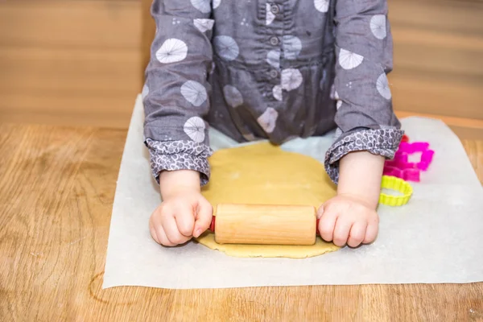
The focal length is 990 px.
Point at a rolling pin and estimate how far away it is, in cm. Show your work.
Position in the image: (265, 224)
Edges: (211, 223), (317, 225)
Span in pixels = sqrt((317 - 211)^2 + (225 - 223)^2) = 106 px
Physical span ≈ 12.9 cm
Distance from the camera = focal length * physical span / span in pixels = 990 * 12.9 / 106 = 120.5 cm
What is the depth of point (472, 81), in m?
1.790
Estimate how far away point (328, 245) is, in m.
1.232
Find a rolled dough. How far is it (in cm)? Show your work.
Position in the image: (267, 187)
Edges: (211, 168), (338, 247)
Span in pixels = sqrt((338 - 211)^2 + (247 - 168)^2) = 150 px
Physical span ≈ 20.4 cm
Distance from the camera = focal length * physical span / span in pixels = 990 * 20.4 / 150 = 134.6 cm
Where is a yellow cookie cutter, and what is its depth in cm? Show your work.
Position in the image: (396, 187)
Edges: (381, 183), (409, 199)
Span in pixels = sqrt((409 - 381)^2 + (199 - 183)^2) = 32 px
Physical span ≈ 4.3 cm
Distance from the camera = focal length * physical span / span in pixels = 990 * 4.3 / 32 = 133.0 cm
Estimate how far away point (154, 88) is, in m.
1.306
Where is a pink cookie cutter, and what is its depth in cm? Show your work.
Position in the image: (406, 166)
Edges: (385, 175), (431, 150)
Span in pixels = sqrt((431 - 385)^2 + (175 - 150)^2) = 52 px
Physical span ≈ 7.3 cm
Distance from the camera = focal length * physical span / span in pixels = 990 * 7.3 / 52 = 139.0 cm
